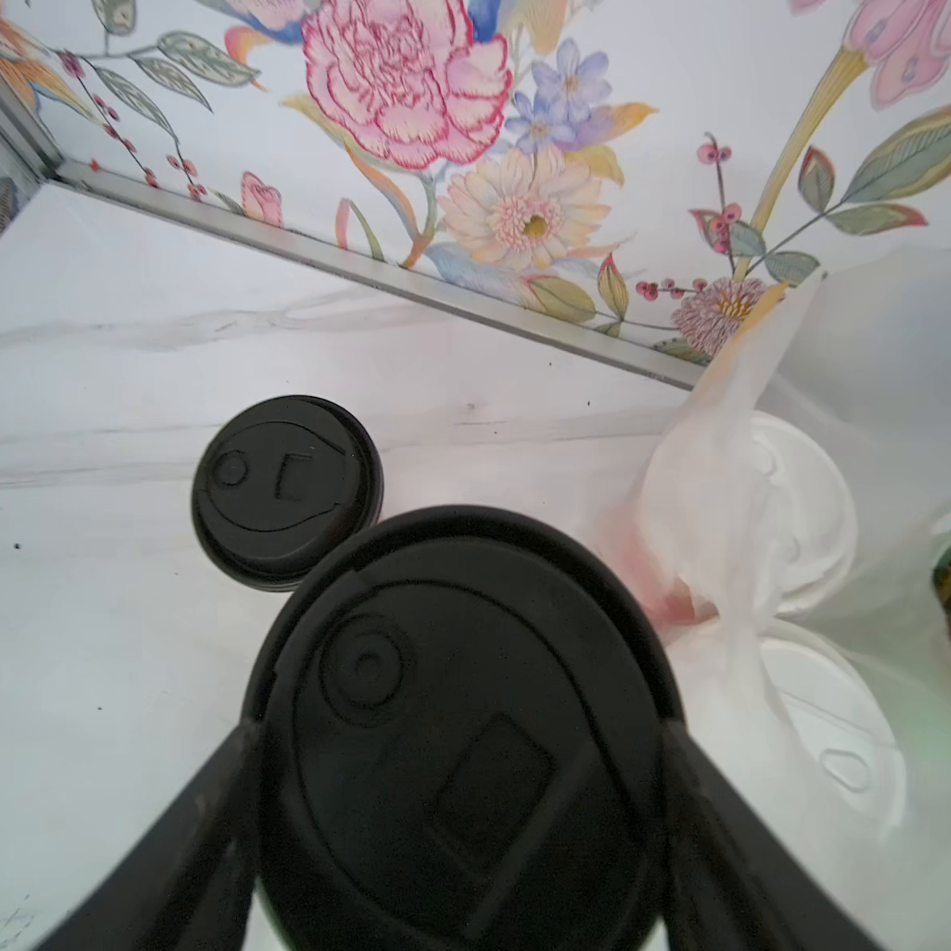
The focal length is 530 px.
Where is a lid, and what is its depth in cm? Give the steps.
Location: (464, 691)
Edge pixels: (269, 728), (660, 728)
Span in the image = 660 − 269 = 391 px
Real span ≈ 6.1 cm
Distance = focal length × real span / span in the image = 530 × 6.1 / 391 = 8.3 cm
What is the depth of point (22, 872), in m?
0.34
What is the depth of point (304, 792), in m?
0.08
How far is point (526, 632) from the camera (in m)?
0.09
